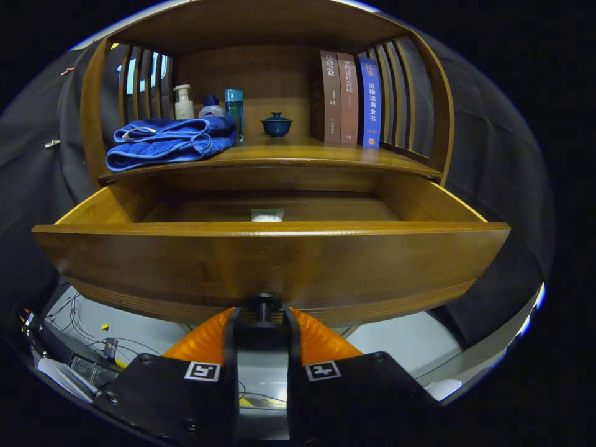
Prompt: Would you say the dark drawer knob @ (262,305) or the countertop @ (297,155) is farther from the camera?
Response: The countertop is the farther one.

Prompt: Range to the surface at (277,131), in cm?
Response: 41 cm, roughly.

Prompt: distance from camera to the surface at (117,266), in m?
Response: 0.10 m.

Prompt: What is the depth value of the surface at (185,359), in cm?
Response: 6 cm.

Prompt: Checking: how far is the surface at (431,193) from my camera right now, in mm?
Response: The depth is 247 mm.

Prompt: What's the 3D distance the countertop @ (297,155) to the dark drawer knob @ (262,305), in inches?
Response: Approximately 8 in.

